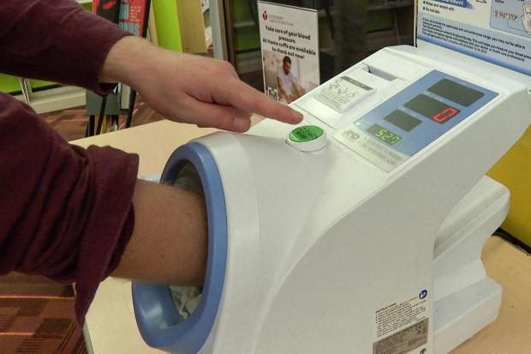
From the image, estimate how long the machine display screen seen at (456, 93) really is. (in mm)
58 millimetres.

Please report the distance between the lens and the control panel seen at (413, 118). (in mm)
903 millimetres.

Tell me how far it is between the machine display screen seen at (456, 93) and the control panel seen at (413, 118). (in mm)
63 millimetres.

